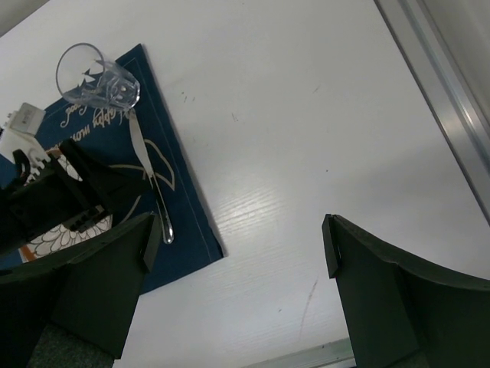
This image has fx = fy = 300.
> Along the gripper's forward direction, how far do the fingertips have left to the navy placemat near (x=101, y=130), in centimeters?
Along the tool axis, the navy placemat near (x=101, y=130) sits beyond the tool tip by 30.6 cm.
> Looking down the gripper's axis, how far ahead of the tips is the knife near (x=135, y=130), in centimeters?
Moving straight along its axis, the tool tip reaches the level of the knife near (x=135, y=130) after 29.1 cm.
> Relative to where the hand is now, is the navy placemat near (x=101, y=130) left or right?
To bring the tool in line with the navy placemat near (x=101, y=130), nudge it left.
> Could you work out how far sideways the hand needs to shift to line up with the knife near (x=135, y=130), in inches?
Relative to the jaws, the side-to-side position of the knife near (x=135, y=130) is 7.3 in to the left.
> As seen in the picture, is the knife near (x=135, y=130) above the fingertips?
Yes.
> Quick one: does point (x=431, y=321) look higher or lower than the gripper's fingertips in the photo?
Point (x=431, y=321) is lower in the photo.
